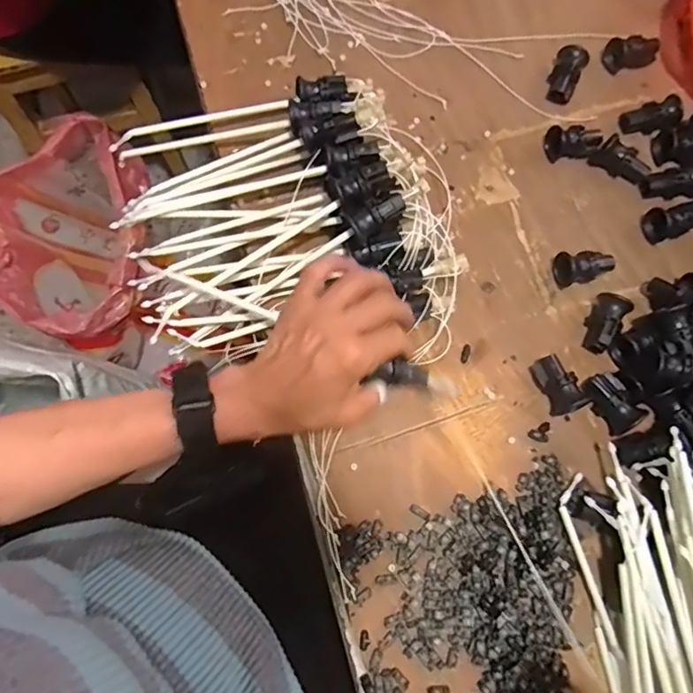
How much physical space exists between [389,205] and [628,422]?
0.807ft

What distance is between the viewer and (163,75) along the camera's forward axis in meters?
0.829

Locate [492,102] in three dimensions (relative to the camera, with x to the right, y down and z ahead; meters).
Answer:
(0.140, -0.233, 0.513)

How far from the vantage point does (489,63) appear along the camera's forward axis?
0.525 m

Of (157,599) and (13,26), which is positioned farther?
(13,26)

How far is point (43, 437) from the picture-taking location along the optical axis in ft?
1.007

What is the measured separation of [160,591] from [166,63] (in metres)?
0.750

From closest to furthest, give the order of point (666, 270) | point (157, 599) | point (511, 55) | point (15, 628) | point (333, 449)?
point (15, 628)
point (157, 599)
point (333, 449)
point (666, 270)
point (511, 55)

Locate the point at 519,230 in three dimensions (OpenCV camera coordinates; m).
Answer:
(0.154, -0.104, 0.479)

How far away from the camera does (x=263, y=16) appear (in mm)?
533

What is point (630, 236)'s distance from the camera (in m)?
0.484

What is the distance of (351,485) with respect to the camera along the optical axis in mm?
410

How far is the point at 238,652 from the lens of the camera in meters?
0.360

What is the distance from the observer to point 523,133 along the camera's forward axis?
50.5cm

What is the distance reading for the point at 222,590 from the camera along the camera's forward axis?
0.388 meters

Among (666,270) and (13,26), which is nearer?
(666,270)

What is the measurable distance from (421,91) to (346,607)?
0.457 metres

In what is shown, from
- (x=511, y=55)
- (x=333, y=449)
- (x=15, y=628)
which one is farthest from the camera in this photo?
(x=511, y=55)

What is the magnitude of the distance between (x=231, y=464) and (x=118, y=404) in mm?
80

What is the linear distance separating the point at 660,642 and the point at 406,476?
7.85 inches

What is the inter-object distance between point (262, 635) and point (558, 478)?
248 mm

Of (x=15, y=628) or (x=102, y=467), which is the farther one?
(x=102, y=467)

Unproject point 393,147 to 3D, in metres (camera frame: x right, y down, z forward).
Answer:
(0.039, -0.165, 0.444)
